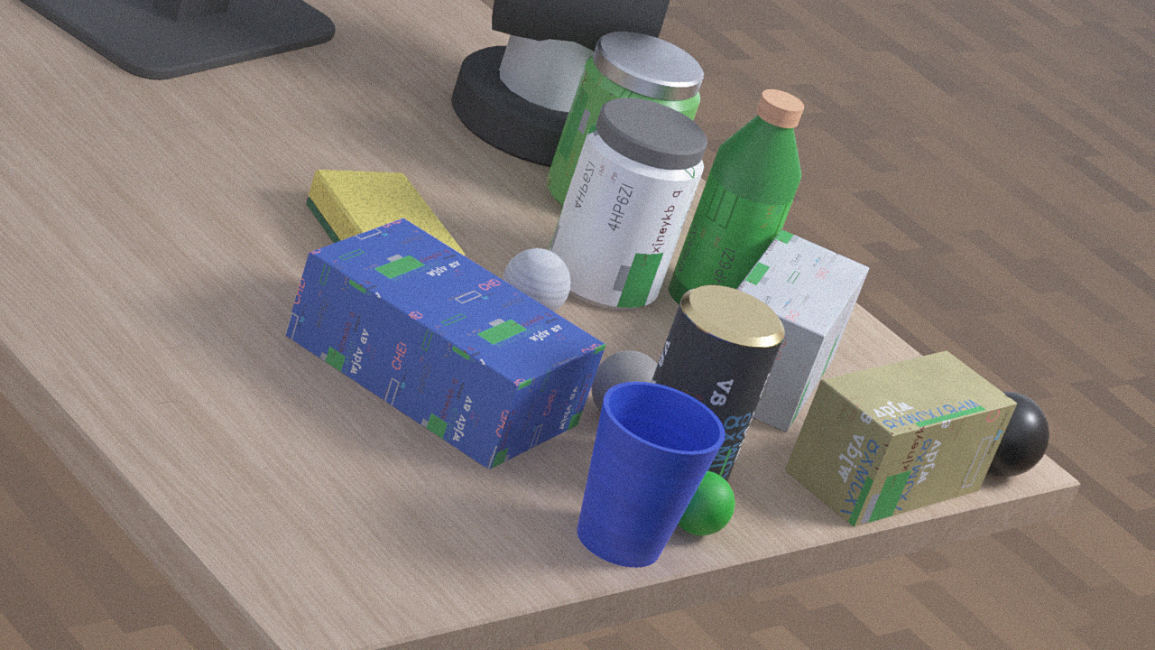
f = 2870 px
The box at (444, 341) sits 1.72 metres from the camera.
Given pixel (672, 617) and pixel (744, 171), the farther one from the lens is pixel (672, 617).
Pixel (632, 360) is more remote from the camera than pixel (333, 618) by 0.25 metres.
In this photo, of pixel (956, 533) and pixel (1094, 357), the more distant one is pixel (1094, 357).
Looking through the camera, pixel (755, 307) is about 1.75 metres away.
The bottle at (743, 199) sits 1.94 metres from the camera.
The Euclidean distance from the box at (444, 341) to the bottle at (743, 199) measures 0.31 metres.
